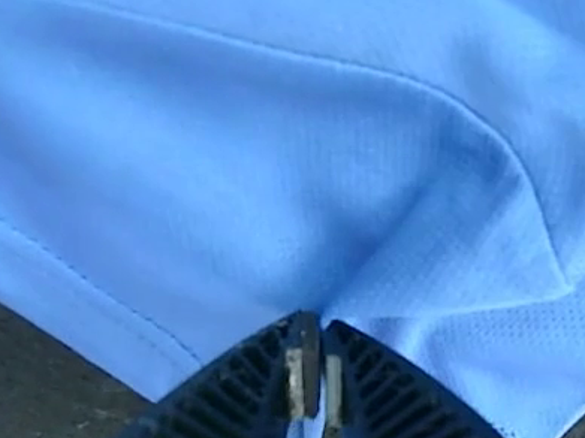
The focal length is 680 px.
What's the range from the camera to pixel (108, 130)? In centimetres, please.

12.9 cm

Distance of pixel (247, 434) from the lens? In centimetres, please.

9.7 cm

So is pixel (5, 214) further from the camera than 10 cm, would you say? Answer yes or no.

yes

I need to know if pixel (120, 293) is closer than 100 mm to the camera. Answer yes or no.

no

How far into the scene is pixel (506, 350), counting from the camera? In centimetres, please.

13.2 cm

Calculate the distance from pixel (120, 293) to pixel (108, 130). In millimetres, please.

37 mm

